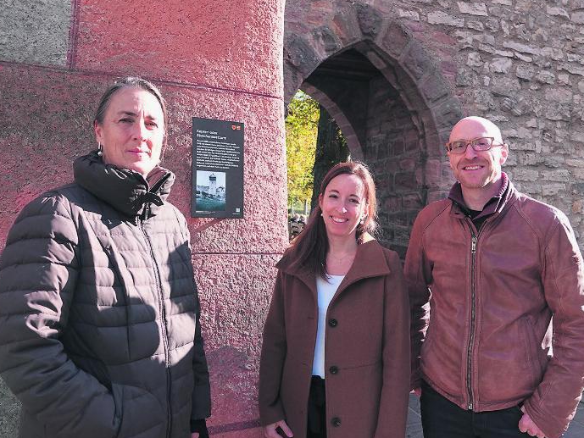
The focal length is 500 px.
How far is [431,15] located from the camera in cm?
586

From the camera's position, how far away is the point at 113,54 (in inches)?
77.0

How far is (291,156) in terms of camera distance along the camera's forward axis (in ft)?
72.0

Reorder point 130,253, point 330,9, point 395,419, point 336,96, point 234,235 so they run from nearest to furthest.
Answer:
point 130,253
point 395,419
point 234,235
point 330,9
point 336,96

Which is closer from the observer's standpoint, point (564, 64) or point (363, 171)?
point (363, 171)

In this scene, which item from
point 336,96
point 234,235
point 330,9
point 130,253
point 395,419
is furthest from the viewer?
point 336,96

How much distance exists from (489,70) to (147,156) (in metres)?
5.68

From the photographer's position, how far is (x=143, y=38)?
78.5 inches

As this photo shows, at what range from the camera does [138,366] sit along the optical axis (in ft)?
4.33

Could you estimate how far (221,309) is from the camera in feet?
6.82

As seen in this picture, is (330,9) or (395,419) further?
(330,9)

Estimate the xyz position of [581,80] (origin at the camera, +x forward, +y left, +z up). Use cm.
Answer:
(650, -380, 181)

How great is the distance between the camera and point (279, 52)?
2.31 m

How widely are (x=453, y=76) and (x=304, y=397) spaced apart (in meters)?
5.14

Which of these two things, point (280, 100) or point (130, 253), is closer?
point (130, 253)

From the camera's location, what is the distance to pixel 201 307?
203 centimetres

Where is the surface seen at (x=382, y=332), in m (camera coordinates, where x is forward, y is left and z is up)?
(1.84, -0.34, -0.42)

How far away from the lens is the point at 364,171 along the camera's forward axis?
2005mm

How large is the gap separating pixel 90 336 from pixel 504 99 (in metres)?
6.07

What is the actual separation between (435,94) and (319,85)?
269 cm

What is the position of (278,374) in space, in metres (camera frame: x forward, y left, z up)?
(1.95, 0.05, -0.61)

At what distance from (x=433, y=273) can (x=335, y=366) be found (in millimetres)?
602

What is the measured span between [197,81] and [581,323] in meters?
1.76
